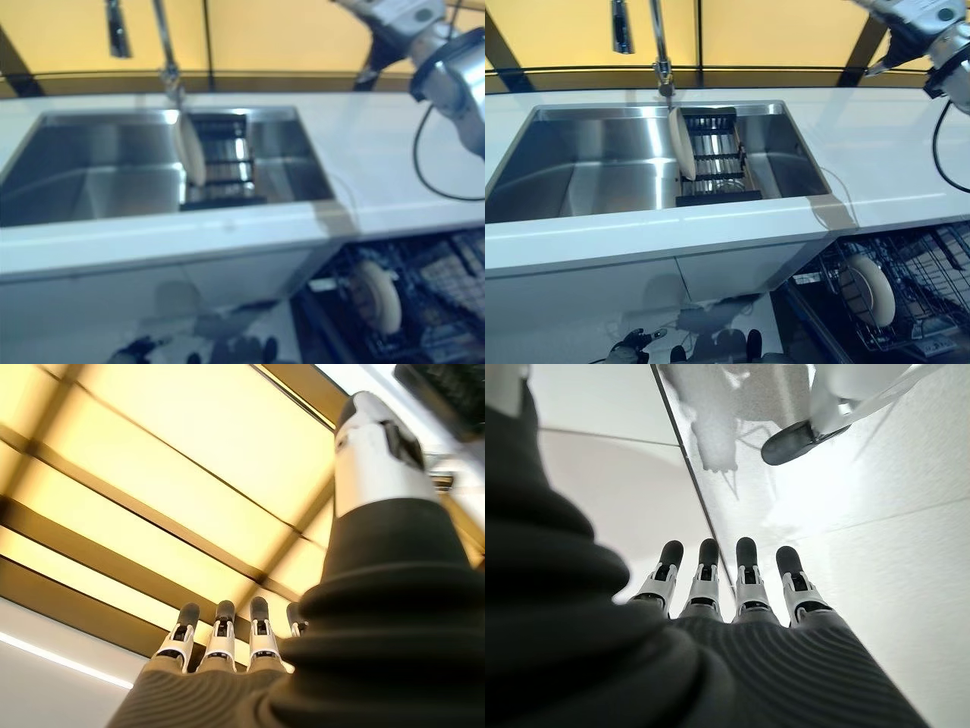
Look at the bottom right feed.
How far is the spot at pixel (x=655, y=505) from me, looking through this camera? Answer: Around 33.8 centimetres.
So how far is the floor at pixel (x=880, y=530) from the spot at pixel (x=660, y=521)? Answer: Approximately 47.8 centimetres.
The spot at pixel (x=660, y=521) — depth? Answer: 34.0 centimetres, roughly.
